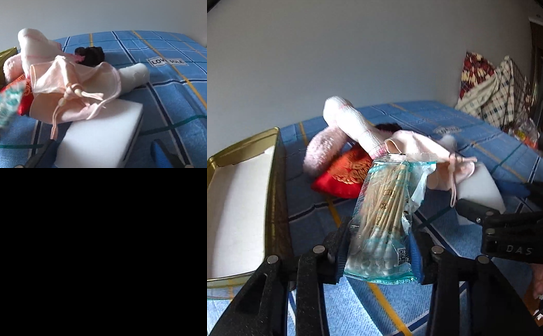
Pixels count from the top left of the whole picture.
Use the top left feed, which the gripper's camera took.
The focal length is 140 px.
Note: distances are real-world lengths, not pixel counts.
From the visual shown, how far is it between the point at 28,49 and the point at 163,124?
23.4 centimetres

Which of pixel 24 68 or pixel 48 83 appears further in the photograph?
pixel 24 68

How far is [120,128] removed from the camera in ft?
0.396

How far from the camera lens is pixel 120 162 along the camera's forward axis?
97 millimetres

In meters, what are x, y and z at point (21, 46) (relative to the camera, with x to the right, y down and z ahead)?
(-0.139, -0.069, 0.199)

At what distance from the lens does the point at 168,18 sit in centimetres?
52.7

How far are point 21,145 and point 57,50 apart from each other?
17.4 centimetres

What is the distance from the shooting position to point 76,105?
0.471 ft

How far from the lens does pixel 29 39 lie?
0.674 ft

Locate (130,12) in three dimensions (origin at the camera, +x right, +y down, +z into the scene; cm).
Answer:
(11.1, -30.1, 49.7)

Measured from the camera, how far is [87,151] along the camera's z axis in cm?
10.5

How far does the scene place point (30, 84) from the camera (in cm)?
19.1

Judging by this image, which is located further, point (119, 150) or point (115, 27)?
point (115, 27)

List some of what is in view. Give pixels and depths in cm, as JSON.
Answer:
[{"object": "white roll", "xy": [135, 77], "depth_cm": 20.2}, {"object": "dark scrunchie", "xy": [91, 55], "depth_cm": 28.0}, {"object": "pink drawstring bag", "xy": [75, 82], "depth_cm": 15.4}, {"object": "white sponge block", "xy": [108, 126], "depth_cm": 12.5}, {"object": "pink-white rolled towel", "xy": [31, 43], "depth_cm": 20.6}]

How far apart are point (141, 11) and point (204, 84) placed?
0.411 m

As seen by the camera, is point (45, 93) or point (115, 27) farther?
point (115, 27)

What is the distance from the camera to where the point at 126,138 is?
0.112 metres

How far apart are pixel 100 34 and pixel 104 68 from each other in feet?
1.137
